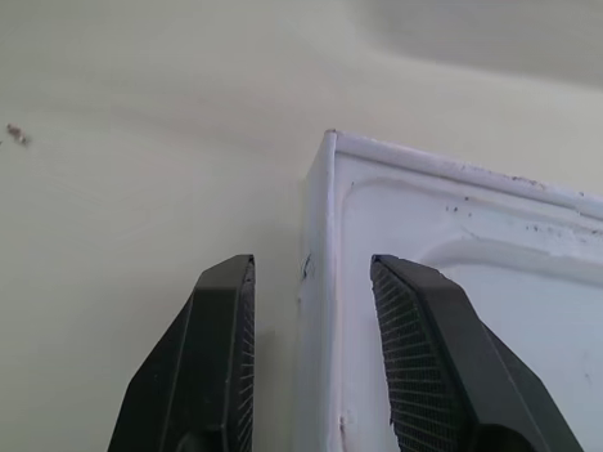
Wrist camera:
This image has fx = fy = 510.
Please identify which of pixel [415, 265] and pixel [400, 166] is nearest the camera.

pixel [415, 265]

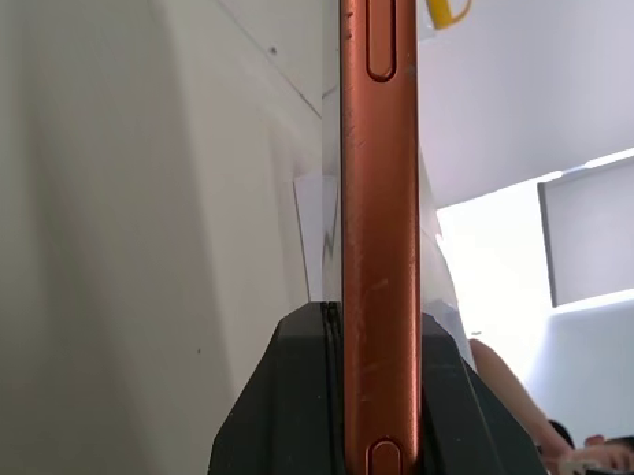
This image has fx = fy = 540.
Please identify which of pixel [159, 138] and the phone seen at [379, 145] is nearest the camera.

the phone seen at [379, 145]

